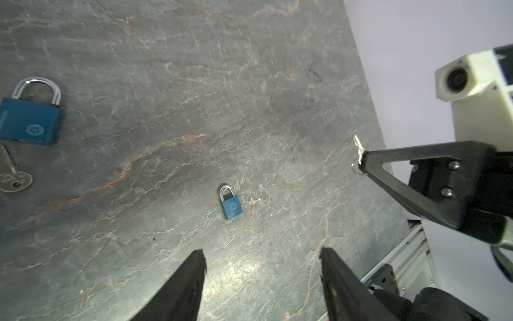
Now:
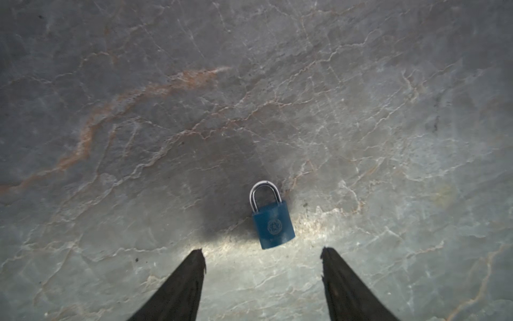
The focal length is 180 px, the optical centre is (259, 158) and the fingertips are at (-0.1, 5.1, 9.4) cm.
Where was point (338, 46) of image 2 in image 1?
[251, 127]
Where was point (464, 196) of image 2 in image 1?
[310, 189]
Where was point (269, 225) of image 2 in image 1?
[230, 205]
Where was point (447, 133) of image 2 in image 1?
[298, 162]
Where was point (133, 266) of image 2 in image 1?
[151, 243]
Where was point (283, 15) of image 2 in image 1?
[228, 114]
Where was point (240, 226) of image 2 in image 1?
[214, 211]
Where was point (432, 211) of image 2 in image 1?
[299, 197]
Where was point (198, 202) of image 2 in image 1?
[192, 200]
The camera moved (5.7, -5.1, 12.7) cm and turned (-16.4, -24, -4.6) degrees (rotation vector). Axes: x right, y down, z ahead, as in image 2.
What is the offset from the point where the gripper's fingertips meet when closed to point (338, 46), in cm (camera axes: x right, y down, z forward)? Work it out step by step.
In image 1: (251, 127)
Lens distortion: small
Without the rotation = (251, 127) rotated by (16.4, 24, 4.6) degrees = (339, 66)
Parallax in y = 66 - 46 = 20 px
Pixels from centre = 66 - 158 = -92 px
Depth = (focal length · move down - pixels from centre · move ahead) / parallax = (180 · (-5.1) - (-92) · 12.7) / 20 = (-918 - (-1168.4)) / 20 = 250.4 / 20 = 12.5 cm
Right of the camera ≈ 5.5 cm
Down from the camera ≈ -7.2 cm
Offset = (right, down, depth) - fingertips = (5.5, -7.2, 12.5) - (-0.1, 5.1, 9.4) = (5.6, -12.3, 3.1) cm
Between the fingers? no
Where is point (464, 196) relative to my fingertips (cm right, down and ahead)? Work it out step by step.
In image 1: (310, 189)
Lens distortion: small
Without the rotation = (310, 189) rotated by (16.4, 24, 4.6) degrees = (407, 146)
Parallax in x = 407 - 464 = -57 px
Pixels from centre = 407 - 259 = 148 px
Depth = (focal length · move right - pixels from centre · move ahead) / parallax = (180 · 5.7 - 148 · 12.7) / (-57) = (1026 - 1879.6) / (-57) = -853.6 / (-57) = 15.0 cm
Right of the camera ≈ 17.0 cm
Down from the camera ≈ 3.0 cm
Offset = (right, down, depth) - fingertips = (17.0, 3.0, 15.0) - (-0.1, 5.1, 9.4) = (17.1, -2.1, 5.6) cm
Between the fingers? no
